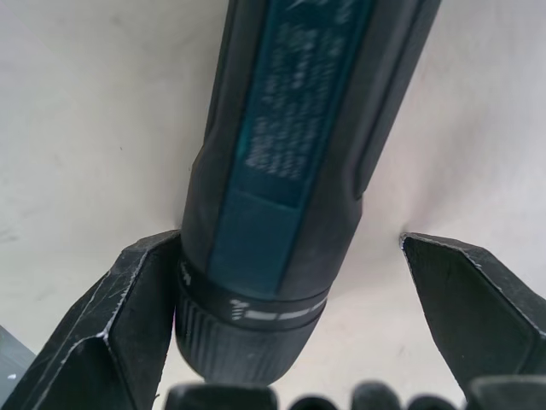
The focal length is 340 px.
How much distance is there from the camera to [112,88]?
7.6 cm

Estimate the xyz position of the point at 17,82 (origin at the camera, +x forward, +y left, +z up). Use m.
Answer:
(0.076, 0.060, 0.028)

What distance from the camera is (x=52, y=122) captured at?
8.0 centimetres

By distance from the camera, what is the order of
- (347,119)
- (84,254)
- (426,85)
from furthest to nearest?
(84,254) → (426,85) → (347,119)

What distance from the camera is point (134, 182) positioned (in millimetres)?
87

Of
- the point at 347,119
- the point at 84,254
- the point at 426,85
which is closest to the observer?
the point at 347,119

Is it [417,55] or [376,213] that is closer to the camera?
[417,55]

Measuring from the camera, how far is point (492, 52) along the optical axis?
2.93 inches

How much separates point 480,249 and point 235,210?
57 millimetres

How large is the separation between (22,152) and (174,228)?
4.3 centimetres

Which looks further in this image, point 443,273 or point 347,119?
point 443,273

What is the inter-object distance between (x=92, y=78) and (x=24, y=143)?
27 mm

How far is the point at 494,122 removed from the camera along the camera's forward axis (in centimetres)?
8.2

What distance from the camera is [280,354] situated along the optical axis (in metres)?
0.079

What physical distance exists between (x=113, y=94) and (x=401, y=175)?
0.242ft

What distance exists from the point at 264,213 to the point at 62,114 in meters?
0.057

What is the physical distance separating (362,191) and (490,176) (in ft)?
0.148

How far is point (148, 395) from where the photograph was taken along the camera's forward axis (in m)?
0.073

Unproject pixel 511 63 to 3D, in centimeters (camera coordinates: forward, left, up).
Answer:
(7.6, -5.3, 3.2)

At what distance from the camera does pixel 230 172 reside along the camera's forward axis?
6.1 centimetres

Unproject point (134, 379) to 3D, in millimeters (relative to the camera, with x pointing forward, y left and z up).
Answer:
(66, 28, -34)

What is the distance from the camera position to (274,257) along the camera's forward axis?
0.065m
